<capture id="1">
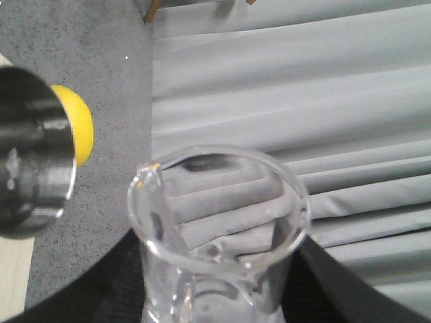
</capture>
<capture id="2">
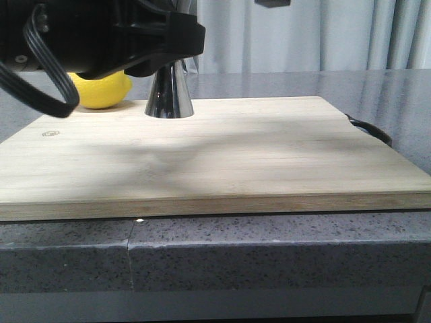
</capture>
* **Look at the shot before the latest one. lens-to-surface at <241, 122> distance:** 69.4 cm.
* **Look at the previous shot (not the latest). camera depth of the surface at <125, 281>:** 8.2 cm.
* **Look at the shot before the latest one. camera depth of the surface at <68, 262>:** 37.9 cm.
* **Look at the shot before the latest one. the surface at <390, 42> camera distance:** 72.0 cm.
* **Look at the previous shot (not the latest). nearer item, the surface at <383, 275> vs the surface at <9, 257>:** The surface at <9, 257>.
